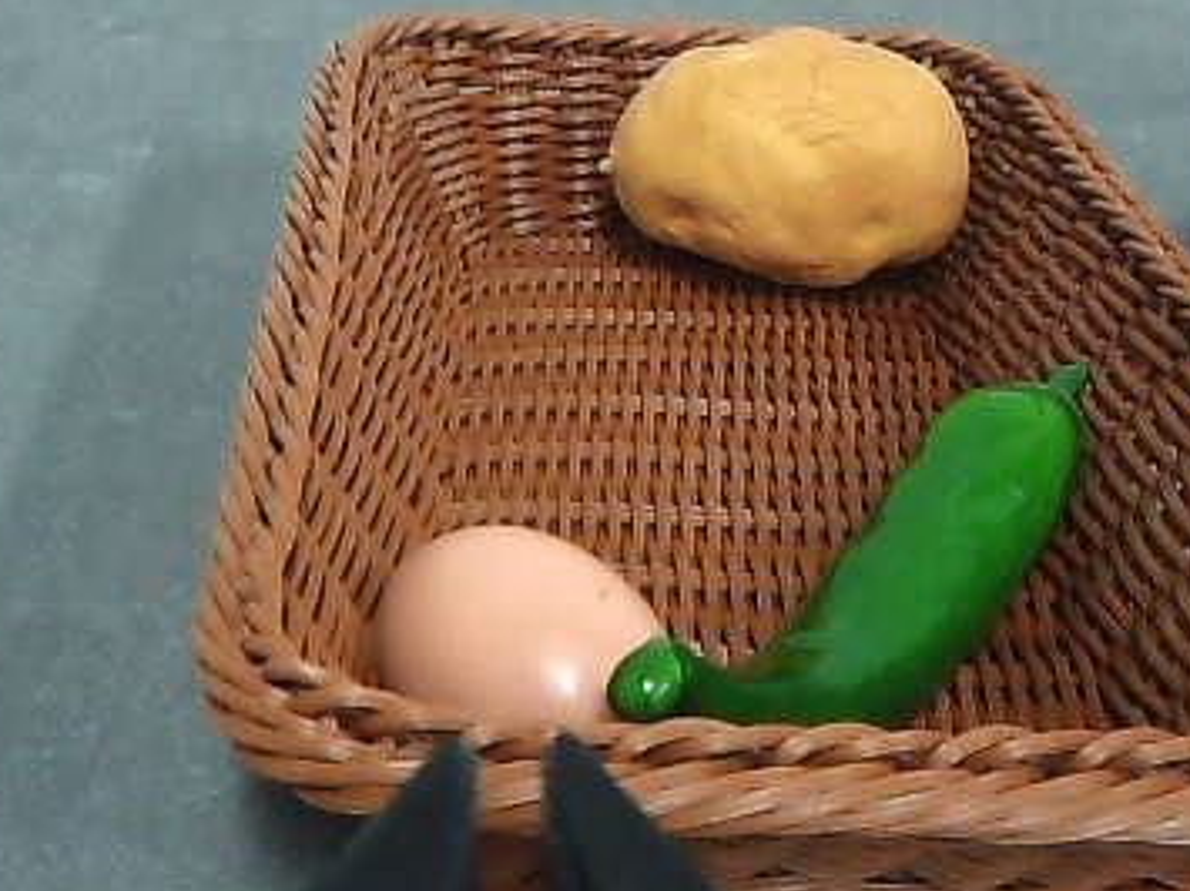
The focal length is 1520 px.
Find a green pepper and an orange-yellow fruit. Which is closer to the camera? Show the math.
Green pepper: at (906, 571), depth ≈ 27.6 cm
Orange-yellow fruit: at (789, 152), depth ≈ 37.4 cm
Comparison: 27.6 < 37.4
Closer to the camera: green pepper
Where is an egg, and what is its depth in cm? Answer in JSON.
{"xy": [517, 628], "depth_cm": 24.0}
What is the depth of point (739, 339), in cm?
39.8
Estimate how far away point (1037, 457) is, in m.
0.30
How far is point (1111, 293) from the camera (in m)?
0.34
